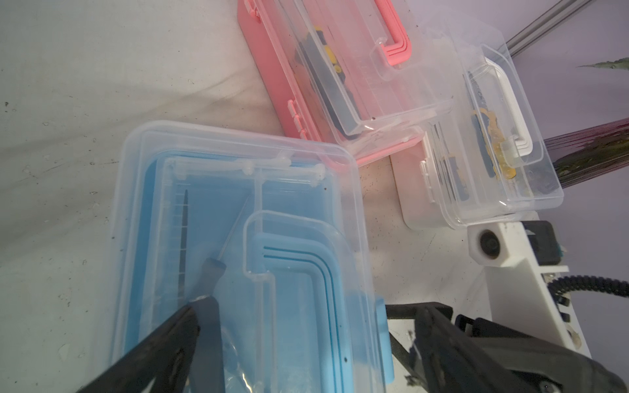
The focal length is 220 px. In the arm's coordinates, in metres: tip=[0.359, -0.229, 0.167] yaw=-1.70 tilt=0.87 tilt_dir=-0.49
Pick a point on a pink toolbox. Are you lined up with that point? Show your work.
Pink toolbox: at (352, 78)
Where the gripper would land if lowered straight down: (253, 292)
Gap right in the picture ≈ 0.060 m
Gap up in the picture ≈ 0.181 m
Picture right, in the arm's axes = (cos(yaw), sin(yaw)) = (cos(-1.70), sin(-1.70)) = (-0.129, -0.992)
Picture up, in the arm's axes = (-sin(yaw), cos(yaw)) = (0.992, -0.129)
Move = gap right × picture right + gap up × picture up = 0.060 × (-0.129, -0.992) + 0.181 × (0.992, -0.129) = (0.172, -0.083) m
New position = tip + move = (0.359, -0.229) + (0.172, -0.083) = (0.531, -0.312) m
Length of the move = √(0.172² + (-0.083)²) = 0.191 m
Lined up (within 0.02 m)? 0.191 ≥ 0.02, so no
